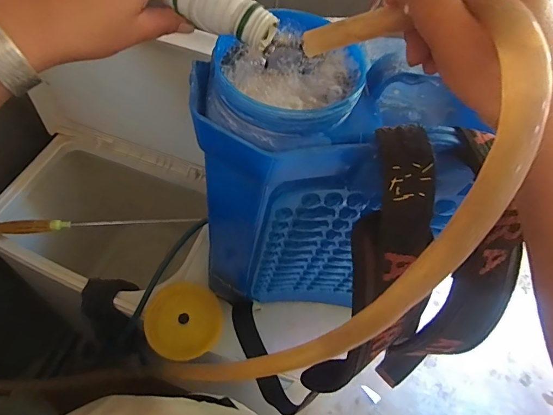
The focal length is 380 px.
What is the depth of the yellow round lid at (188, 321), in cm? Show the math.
Endpoints: (143, 321), (223, 321)
True size ~ 13.5 cm
Size in pixels = 223 - 143 = 80 px
Depth = focal length * true size / size in pixels = 380 * 13.5 / 80 = 64.1 cm
